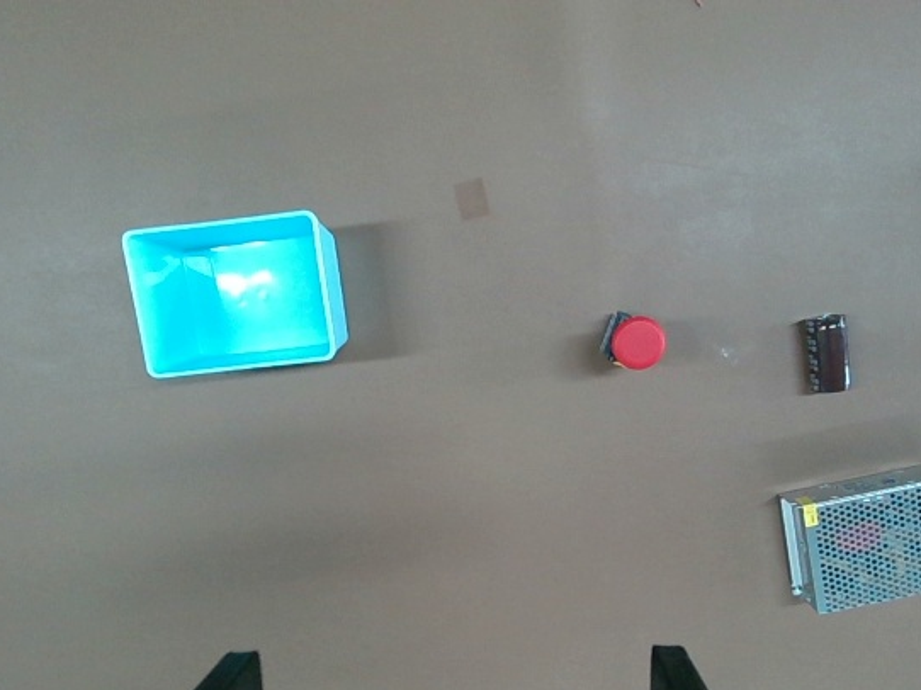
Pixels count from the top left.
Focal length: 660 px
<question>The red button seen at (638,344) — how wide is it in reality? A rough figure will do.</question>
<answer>4 centimeters</answer>
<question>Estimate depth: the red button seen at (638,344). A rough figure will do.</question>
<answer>48 centimeters</answer>
